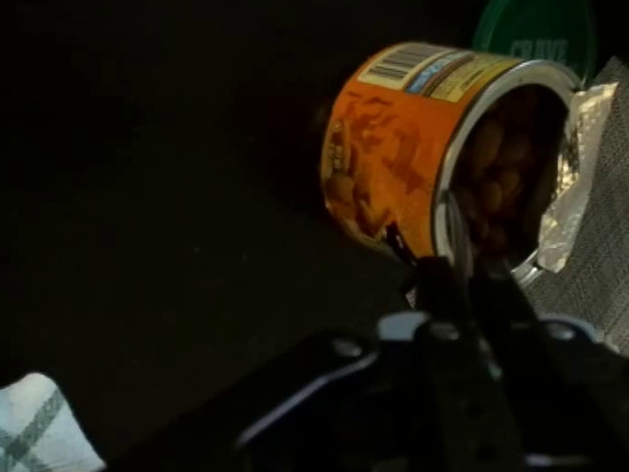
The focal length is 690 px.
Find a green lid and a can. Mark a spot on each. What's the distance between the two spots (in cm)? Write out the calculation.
Green lid: pixel (536, 23), depth ≈ 30.7 cm
Can: pixel (423, 94), depth ≈ 21.1 cm
Gap across the image ≈ 8.0 cm
Depth gap = 30.7 − 21.1 = 9.6 cm
Total distance = √(gap across the image² + depth gap²) = √(8.0² + 9.6²) = 12.5 cm
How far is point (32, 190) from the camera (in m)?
0.199
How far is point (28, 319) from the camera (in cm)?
20.9
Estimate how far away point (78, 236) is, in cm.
21.1
